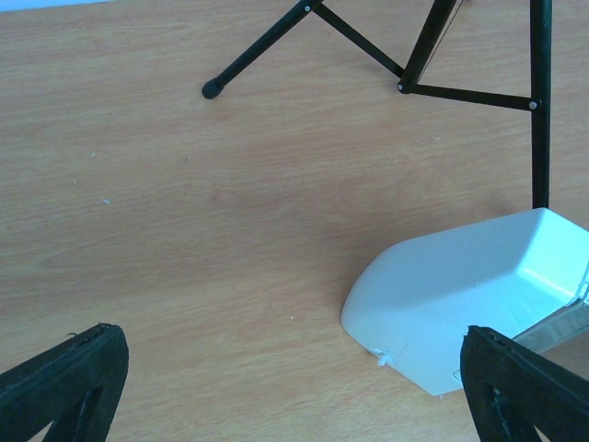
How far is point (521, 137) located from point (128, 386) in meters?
0.490

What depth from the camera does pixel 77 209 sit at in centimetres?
36.2

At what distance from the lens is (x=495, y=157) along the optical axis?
0.411 meters

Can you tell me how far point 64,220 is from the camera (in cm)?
35.6

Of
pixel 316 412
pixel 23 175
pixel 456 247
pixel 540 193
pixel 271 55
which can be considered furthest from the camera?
pixel 271 55

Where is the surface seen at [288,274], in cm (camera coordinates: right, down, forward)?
(-0.3, 5.4, 34.6)

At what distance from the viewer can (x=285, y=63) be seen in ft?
1.483

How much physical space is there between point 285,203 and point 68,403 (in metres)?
0.310

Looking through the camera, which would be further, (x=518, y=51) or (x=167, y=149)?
(x=518, y=51)

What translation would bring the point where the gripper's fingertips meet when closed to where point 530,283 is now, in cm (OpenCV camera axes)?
(10.2, -0.6, 5.8)

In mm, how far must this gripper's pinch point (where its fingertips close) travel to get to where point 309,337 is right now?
241

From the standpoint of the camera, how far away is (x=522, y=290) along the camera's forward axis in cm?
15.9

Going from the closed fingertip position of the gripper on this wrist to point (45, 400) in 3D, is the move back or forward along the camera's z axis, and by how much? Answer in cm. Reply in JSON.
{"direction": "back", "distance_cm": 2.9}

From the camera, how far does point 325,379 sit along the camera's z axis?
12.24 inches

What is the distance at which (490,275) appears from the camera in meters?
0.170

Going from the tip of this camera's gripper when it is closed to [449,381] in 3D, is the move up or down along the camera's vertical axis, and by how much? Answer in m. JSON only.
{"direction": "down", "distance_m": 0.087}

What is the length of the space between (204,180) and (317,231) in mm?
130

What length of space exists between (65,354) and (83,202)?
1.115 feet

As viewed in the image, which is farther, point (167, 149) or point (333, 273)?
point (167, 149)

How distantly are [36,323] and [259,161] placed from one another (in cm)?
25.9

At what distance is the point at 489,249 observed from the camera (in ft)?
0.597

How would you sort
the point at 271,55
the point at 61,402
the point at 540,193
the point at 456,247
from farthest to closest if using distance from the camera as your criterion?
the point at 271,55 > the point at 540,193 > the point at 456,247 > the point at 61,402

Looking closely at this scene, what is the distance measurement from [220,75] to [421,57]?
217 millimetres

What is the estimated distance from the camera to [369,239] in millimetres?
364

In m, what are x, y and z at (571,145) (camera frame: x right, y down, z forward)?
(0.332, -0.087, 0.424)

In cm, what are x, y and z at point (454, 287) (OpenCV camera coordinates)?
(8.7, 3.7, 19.2)

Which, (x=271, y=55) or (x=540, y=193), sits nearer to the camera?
(x=540, y=193)
